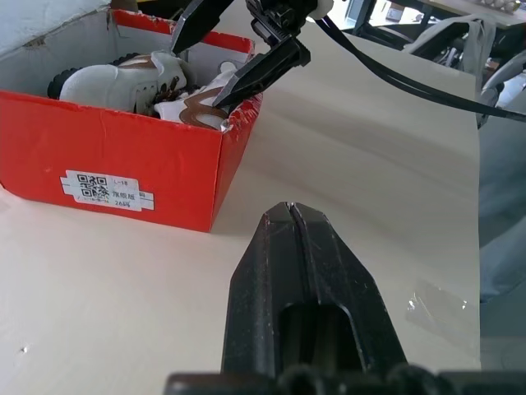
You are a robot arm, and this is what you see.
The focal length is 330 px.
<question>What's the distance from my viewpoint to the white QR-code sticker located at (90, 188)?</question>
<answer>Approx. 21.9 centimeters.</answer>
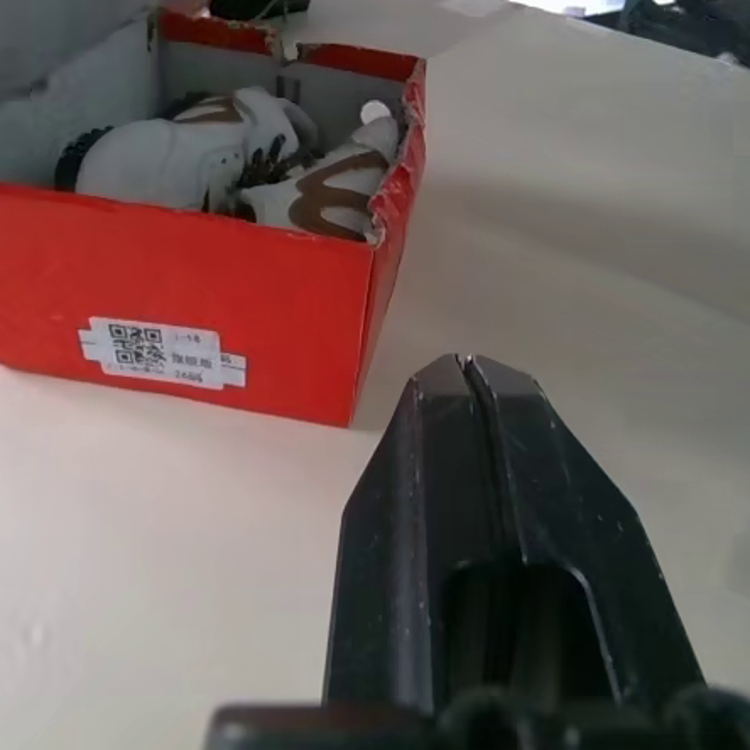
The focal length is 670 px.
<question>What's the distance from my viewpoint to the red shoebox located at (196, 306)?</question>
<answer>Approx. 22.8 centimeters.</answer>
